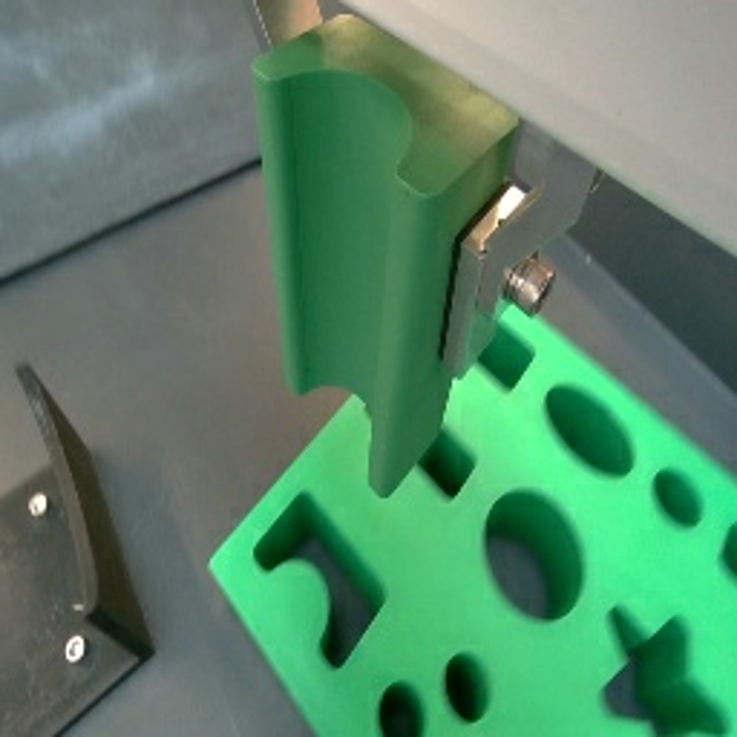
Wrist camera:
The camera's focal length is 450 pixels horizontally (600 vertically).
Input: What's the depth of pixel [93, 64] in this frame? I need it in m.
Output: Around 0.383 meters
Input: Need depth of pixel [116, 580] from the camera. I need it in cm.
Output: Around 23.8 centimeters
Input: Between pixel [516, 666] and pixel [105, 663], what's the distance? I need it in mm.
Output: Around 217 millimeters
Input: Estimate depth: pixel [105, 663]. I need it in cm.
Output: Around 24.4 centimeters
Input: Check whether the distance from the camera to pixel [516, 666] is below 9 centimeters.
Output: Nope
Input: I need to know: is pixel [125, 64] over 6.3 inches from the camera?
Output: Yep
